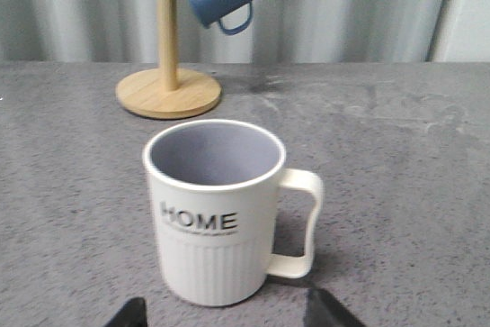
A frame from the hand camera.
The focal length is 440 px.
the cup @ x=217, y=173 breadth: 4.0 inches
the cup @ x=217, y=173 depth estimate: 12.4 inches
